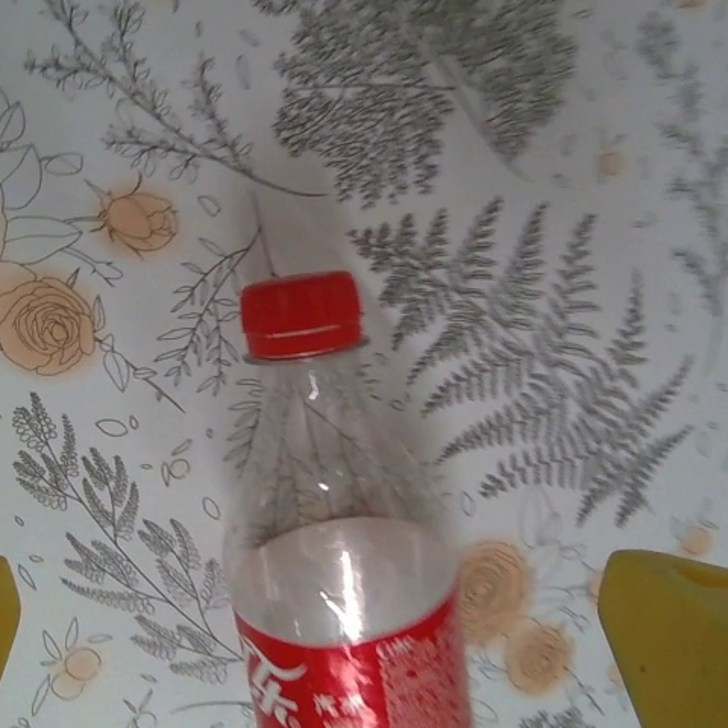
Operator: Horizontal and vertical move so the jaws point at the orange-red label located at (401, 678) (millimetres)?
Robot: Right by 22 millimetres / down by 53 millimetres.
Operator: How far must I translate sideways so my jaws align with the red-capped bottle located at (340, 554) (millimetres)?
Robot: Right by 9 millimetres.
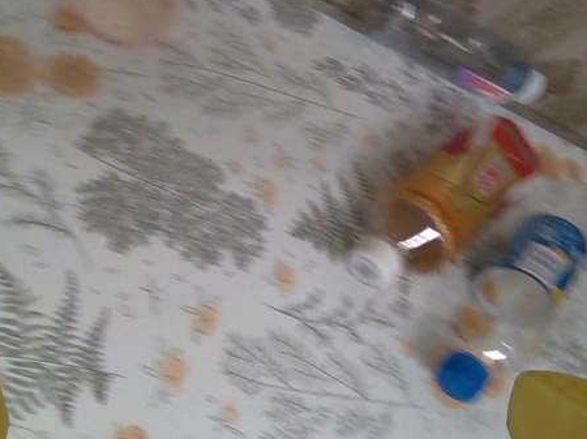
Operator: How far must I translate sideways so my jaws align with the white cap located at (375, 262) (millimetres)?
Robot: Right by 76 millimetres.
